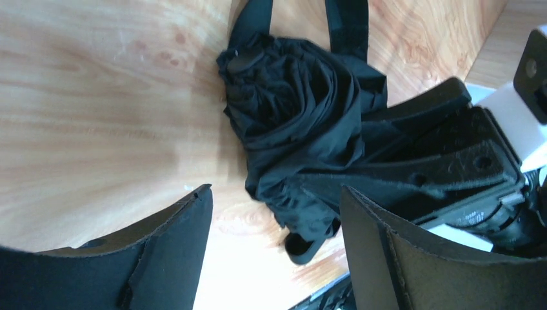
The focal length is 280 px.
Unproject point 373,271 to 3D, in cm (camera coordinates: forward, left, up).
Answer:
(9.6, -3.3, -4.0)

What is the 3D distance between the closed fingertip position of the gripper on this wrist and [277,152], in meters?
0.027

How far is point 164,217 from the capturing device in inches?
3.83

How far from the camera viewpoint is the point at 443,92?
183 millimetres

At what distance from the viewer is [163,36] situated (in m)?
0.126

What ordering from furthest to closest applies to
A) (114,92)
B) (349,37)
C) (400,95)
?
1. (400,95)
2. (349,37)
3. (114,92)

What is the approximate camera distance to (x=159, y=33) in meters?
0.124

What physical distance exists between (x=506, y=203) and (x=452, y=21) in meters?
0.329

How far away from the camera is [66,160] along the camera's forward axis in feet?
0.386

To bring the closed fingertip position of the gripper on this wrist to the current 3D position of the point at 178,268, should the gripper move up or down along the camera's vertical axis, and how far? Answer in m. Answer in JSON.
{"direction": "down", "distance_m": 0.021}

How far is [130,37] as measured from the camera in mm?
116

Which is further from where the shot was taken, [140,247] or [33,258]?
[140,247]

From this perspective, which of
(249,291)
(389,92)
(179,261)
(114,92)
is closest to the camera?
(179,261)

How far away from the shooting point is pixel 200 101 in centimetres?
15.3

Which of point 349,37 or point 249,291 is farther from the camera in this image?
point 249,291

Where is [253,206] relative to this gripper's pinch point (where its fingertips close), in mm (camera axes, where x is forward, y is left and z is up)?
(77, 19, -23)

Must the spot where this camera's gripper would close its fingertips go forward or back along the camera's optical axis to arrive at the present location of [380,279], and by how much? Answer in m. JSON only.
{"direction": "back", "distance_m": 0.058}

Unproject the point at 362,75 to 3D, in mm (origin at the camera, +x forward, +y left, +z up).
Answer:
(210, -64, 62)

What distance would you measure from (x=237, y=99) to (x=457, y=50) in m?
0.461

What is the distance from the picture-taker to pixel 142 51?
12.2 centimetres

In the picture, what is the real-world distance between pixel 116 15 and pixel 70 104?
1.58 inches

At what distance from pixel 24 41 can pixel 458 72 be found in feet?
2.007

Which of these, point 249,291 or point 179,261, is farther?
point 249,291

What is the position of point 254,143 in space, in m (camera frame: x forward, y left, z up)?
(0.162, 0.014, 0.008)

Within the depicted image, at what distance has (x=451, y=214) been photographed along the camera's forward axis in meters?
0.164

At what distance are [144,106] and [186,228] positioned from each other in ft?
0.215

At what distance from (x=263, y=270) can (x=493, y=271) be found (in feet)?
0.858
